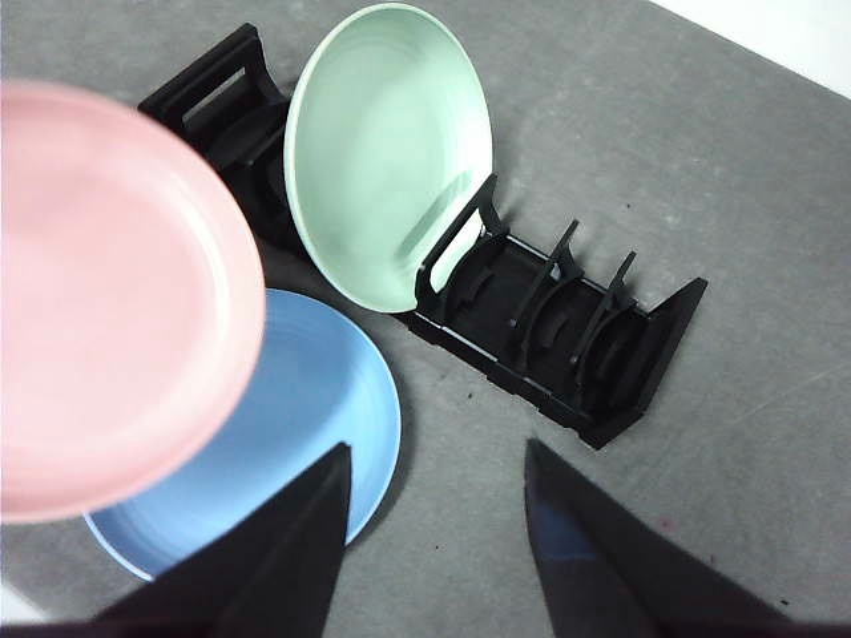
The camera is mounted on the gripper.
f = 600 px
<question>If I wanted my jaws lined up with the green plate at (387, 152), how far would I slide sideways? Use centimetres. Tell me briefly.</question>
<answer>It's 3.4 centimeters left.</answer>
<question>Looking through the gripper camera, what's the vertical distance between the gripper's aim line and the green plate at (387, 152)? Use centimetres. Tell me briefly.</question>
<answer>The green plate at (387, 152) is 2.8 centimeters up.</answer>
<question>Advance the TCP 50 centimeters along its approach direction: would it remain short of the green plate at (387, 152)?</question>
<answer>Nope.</answer>
<question>how much distance between gripper fingers and the pink plate at (113, 294)
Use centimetres. Tell me briefly.</question>
<answer>Approximately 25.3 centimeters.</answer>
